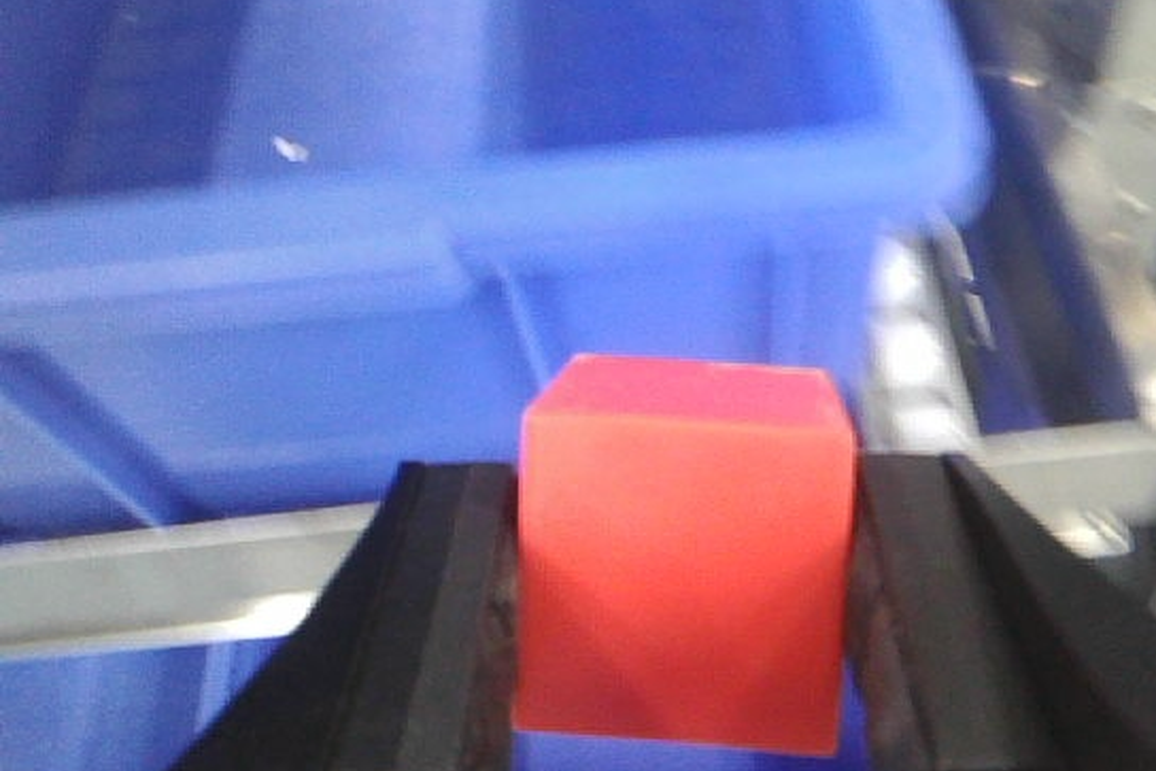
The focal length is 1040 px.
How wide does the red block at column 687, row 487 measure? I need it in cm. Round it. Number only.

3

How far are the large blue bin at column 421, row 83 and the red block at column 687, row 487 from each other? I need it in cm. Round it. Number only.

42

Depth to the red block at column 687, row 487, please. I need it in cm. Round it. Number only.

10

